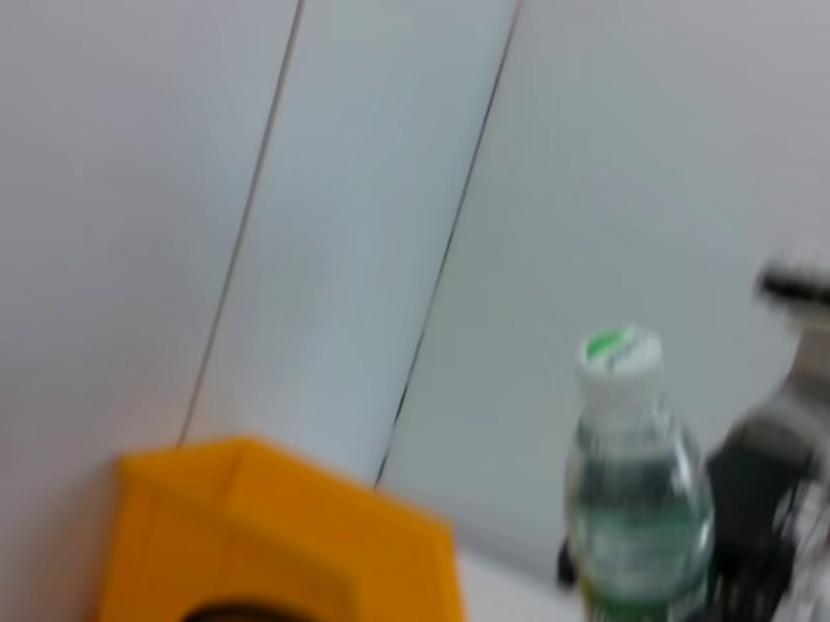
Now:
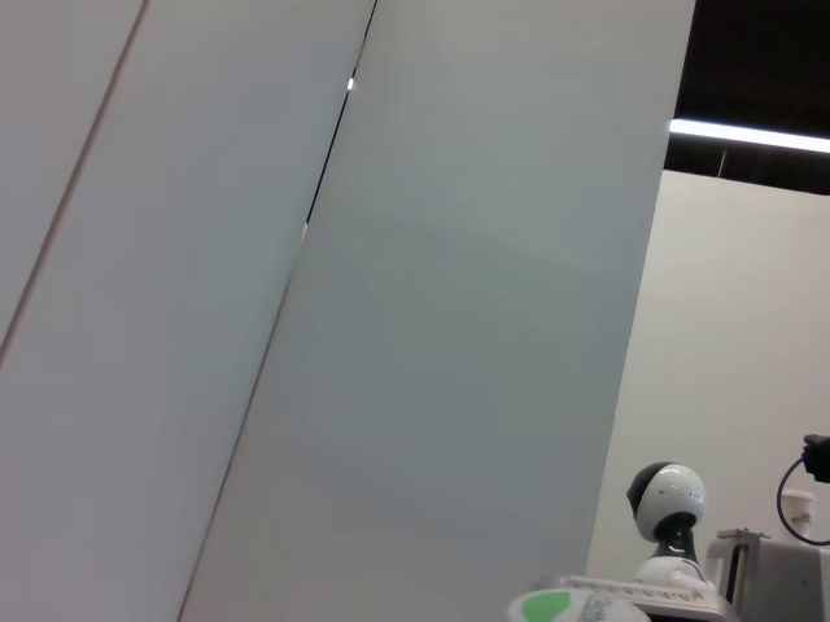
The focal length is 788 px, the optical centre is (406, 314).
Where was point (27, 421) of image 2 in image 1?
[294, 182]
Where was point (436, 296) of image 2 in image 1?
[667, 46]
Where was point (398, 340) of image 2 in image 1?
[623, 97]
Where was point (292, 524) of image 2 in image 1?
[513, 280]
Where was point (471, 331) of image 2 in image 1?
[705, 84]
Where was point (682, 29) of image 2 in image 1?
out of view
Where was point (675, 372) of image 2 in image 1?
out of view
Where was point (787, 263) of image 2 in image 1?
out of view
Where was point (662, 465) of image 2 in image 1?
out of view
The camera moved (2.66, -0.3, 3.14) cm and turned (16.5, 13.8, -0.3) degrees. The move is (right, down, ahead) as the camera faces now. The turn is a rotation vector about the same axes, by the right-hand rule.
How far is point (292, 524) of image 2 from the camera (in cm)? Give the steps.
Match in image 1: (513, 280)
Lens distortion: small
With the camera's turn undone = (513, 280) rotated by (-16.5, -13.8, 0.3) degrees = (321, 512)
Parallax in x = 321 - 292 = 29 px
Pixels from centre = 321 - 406 = -85 px
Depth = (focal length * move right - pixels from centre * move ahead) / parallax = (788 * 2.66 - (-85) * 3.14) / 29 = (2096.08 - (-266.9)) / 29 = 2362.98 / 29 = 81.5 cm
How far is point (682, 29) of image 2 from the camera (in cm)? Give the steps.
Match in image 1: out of view, so can't triangulate
Depth ~ 95.7 cm
